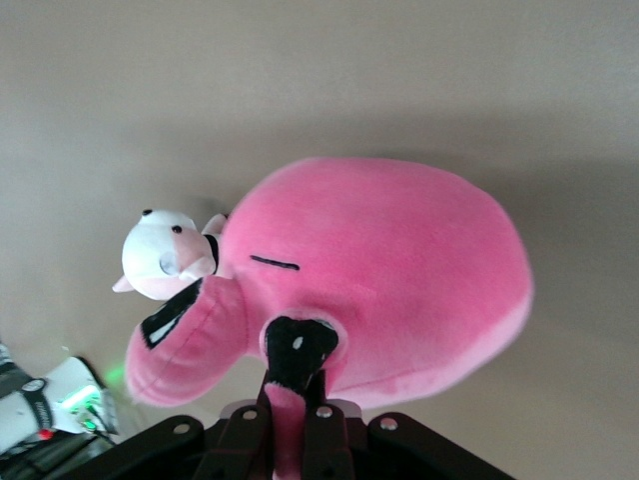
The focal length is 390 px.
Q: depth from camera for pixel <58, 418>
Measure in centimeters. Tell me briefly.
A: Approximately 98.2 centimetres.
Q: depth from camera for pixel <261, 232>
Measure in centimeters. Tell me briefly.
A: Approximately 20.2 centimetres.
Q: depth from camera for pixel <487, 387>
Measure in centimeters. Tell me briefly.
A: Approximately 43.7 centimetres.
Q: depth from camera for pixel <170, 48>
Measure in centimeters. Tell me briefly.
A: Approximately 54.8 centimetres.
